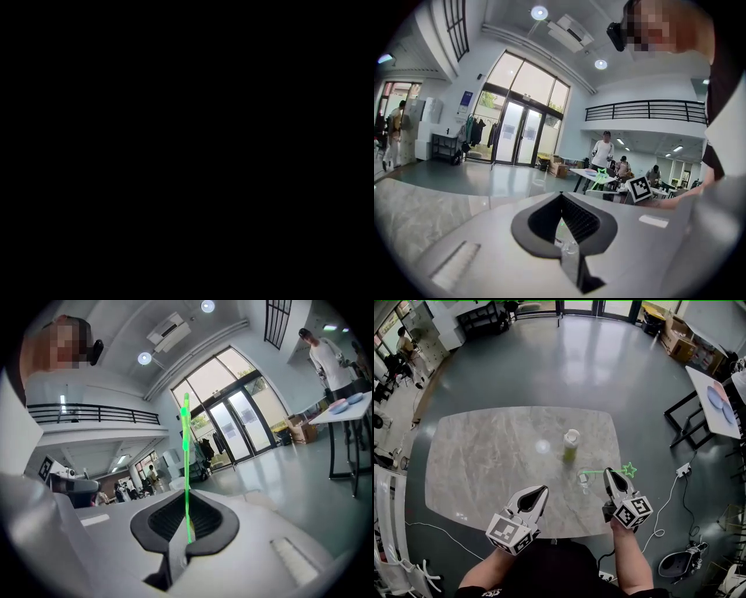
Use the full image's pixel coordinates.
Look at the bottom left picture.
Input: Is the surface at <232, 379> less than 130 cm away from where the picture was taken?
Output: no
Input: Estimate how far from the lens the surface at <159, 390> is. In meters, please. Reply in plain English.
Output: From the lens, the surface at <159, 390> is about 3.958 m away.
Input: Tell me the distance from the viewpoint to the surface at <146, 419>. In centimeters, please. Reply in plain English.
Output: In camera coordinates, the surface at <146, 419> has a depth of 352.1 cm.
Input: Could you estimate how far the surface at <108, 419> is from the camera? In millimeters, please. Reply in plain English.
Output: Relative to the camera, the surface at <108, 419> sits at a depth of 2169 mm.
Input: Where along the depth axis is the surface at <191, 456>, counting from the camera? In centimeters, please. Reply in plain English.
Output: The range from the camera to the surface at <191, 456> is 346.5 cm.
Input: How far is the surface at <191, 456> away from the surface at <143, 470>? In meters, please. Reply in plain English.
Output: The surface at <191, 456> and the surface at <143, 470> are 4.280 m apart.
